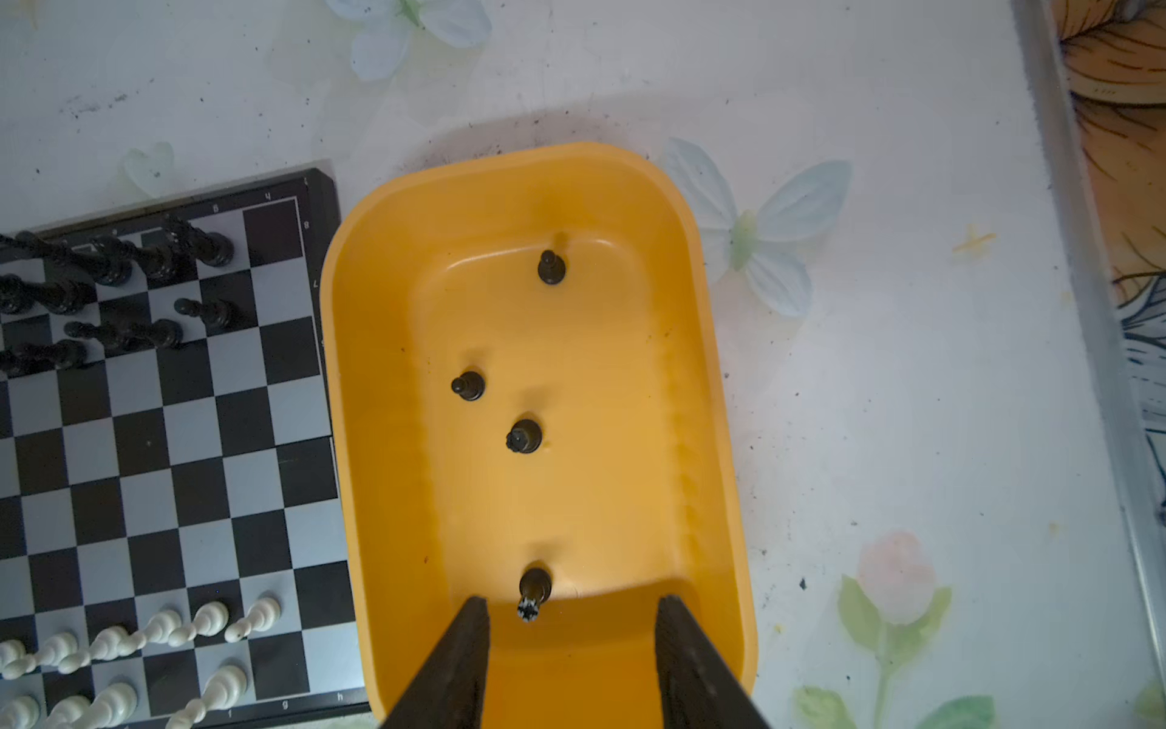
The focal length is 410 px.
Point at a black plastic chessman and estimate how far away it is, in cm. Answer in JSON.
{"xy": [208, 246], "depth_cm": 22.3}
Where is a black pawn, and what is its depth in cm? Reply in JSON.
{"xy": [216, 312], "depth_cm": 22.4}
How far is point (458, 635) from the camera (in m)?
0.08
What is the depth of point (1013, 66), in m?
0.23
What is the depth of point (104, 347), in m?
0.23
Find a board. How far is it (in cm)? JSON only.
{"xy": [167, 457], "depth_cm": 23.3}
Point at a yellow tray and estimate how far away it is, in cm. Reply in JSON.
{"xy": [593, 353], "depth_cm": 23.1}
